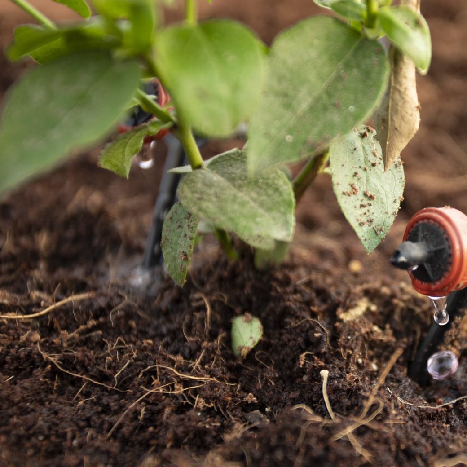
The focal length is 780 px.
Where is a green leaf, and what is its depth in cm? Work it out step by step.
Pixel: (315, 90)
Edges: (249, 171), (360, 33)
Span in pixels = sqrt((360 - 249)^2 + (171 - 33)^2) = 177 px
True span: about 3.8 cm
Depth = focal length * true span / span in pixels = 780 * 3.8 / 177 = 16.7 cm
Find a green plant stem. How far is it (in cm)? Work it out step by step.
Pixel: (309, 173)
Edges: (294, 194), (326, 149)
Span in pixels = sqrt((326 - 294)^2 + (194 - 149)^2) = 55 px
True span: about 1.5 cm
Depth = focal length * true span / span in pixels = 780 * 1.5 / 55 = 21.3 cm
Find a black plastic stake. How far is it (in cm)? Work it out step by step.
Pixel: (163, 201)
Edges: (147, 269), (177, 140)
Span in pixels = sqrt((177 - 147)^2 + (269 - 140)^2) = 132 px
True span: about 4.2 cm
Depth = focal length * true span / span in pixels = 780 * 4.2 / 132 = 24.8 cm
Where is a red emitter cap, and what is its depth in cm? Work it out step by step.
Pixel: (439, 251)
Edges: (433, 296), (445, 207)
Span in pixels = sqrt((445 - 433)^2 + (296 - 207)^2) = 90 px
True span: about 2.1 cm
Depth = focal length * true span / span in pixels = 780 * 2.1 / 90 = 18.2 cm
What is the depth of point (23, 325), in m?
0.211
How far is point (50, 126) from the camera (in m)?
0.155
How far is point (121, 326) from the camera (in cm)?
21.9
